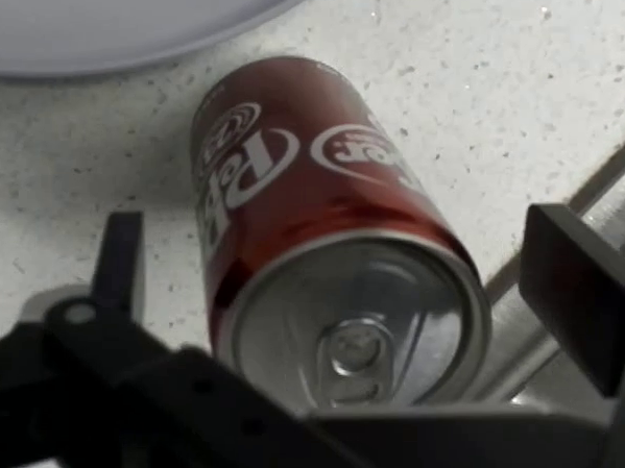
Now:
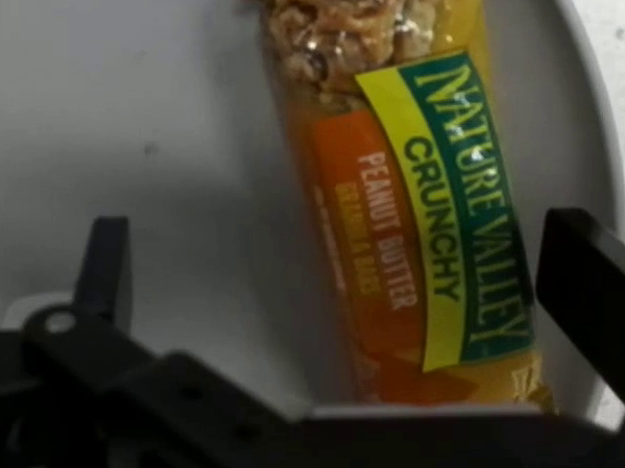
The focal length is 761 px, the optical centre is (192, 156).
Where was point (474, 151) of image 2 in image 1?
out of view
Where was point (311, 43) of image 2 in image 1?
out of view
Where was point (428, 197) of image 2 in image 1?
out of view
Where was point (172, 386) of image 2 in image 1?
on the gripper
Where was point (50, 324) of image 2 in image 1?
on the gripper
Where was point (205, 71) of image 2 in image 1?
out of view
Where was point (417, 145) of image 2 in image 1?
out of view
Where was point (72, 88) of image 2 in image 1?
out of view
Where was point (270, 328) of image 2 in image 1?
out of view
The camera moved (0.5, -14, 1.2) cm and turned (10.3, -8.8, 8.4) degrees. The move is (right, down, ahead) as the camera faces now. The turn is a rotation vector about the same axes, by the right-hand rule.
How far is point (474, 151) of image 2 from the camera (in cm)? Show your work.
Same point in image 1: out of view, so can't triangulate
Estimated depth ≈ 14.8 cm
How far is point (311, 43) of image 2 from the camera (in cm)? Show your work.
Same point in image 1: out of view, so can't triangulate
Estimated depth ≈ 14.8 cm
